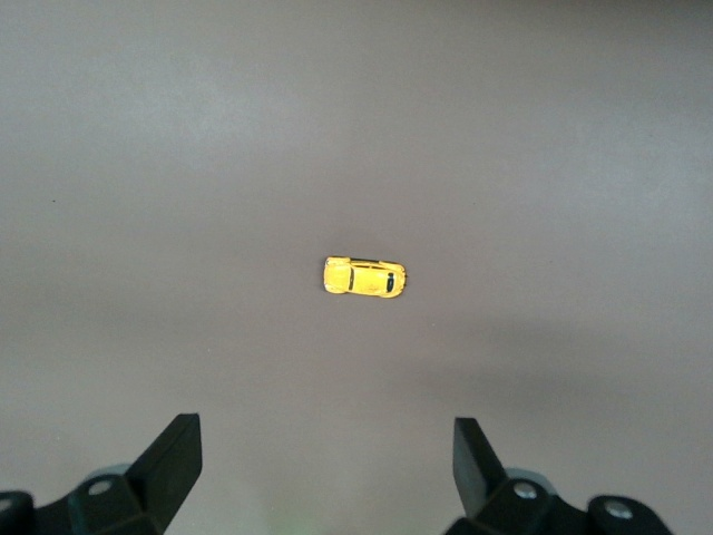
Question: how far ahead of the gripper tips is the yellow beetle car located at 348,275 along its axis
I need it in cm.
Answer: Around 39 cm

